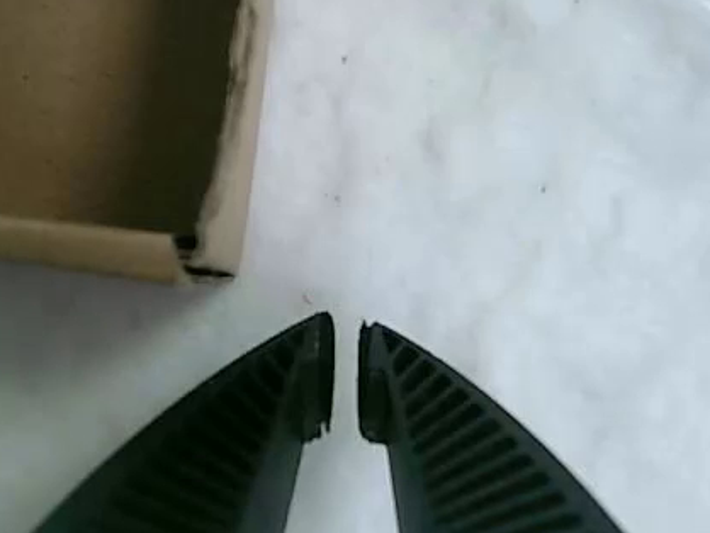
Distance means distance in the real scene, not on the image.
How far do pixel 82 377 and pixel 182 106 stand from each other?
0.052m

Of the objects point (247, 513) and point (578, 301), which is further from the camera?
point (578, 301)

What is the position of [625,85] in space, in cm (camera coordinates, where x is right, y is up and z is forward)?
(5.1, 3.4, 14.4)

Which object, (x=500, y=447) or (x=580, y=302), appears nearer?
(x=500, y=447)

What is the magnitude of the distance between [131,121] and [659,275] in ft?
0.332

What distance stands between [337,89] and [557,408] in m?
0.071

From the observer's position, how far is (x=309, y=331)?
0.130 m

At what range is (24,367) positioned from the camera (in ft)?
0.455

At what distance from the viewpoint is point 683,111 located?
0.471 feet

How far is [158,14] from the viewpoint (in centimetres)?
14.1

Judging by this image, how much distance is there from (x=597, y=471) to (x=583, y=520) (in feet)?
0.176

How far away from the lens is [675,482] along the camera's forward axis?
0.141 meters

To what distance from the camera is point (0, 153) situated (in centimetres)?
13.9

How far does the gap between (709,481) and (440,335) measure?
5.5 cm

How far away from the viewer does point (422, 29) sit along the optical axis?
143 mm

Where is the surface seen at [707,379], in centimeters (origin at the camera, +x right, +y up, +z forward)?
(6.5, -2.1, 14.2)

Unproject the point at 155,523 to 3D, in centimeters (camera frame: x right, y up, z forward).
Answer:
(-2.3, -3.0, 9.0)

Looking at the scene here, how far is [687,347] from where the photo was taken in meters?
0.143

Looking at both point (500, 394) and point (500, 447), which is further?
point (500, 394)

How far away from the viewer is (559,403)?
0.464ft
